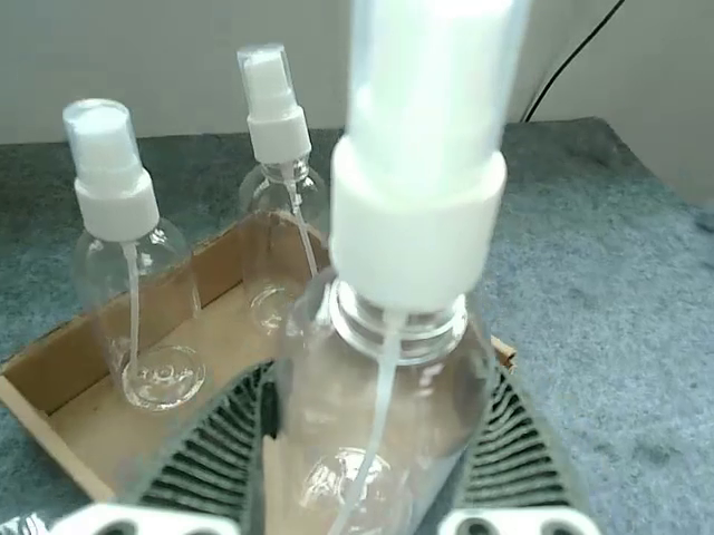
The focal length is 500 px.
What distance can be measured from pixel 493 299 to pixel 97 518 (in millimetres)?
271

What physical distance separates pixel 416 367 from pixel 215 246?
7.33 inches

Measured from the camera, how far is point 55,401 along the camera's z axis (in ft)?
0.716

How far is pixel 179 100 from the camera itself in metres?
0.373

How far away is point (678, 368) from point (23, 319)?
35.9 centimetres

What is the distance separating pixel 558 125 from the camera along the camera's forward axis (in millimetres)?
493

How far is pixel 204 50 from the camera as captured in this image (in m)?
0.354

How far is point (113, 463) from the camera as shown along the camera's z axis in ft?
0.691

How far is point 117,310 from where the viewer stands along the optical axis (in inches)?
7.21

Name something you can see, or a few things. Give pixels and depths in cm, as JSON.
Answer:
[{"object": "shallow brown cardboard box", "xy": [56, 407], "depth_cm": 22.0}]

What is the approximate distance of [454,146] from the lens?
2.61 inches

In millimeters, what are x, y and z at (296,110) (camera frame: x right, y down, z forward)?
(-28, -61, 194)

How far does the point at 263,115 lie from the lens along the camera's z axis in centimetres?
18.9

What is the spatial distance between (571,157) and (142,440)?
0.403m

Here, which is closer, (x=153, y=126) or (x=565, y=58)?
(x=153, y=126)

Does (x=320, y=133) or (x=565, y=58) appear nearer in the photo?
(x=320, y=133)

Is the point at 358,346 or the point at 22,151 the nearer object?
the point at 358,346

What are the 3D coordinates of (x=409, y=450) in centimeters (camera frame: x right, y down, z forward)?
(0.8, 3.8, 10.5)
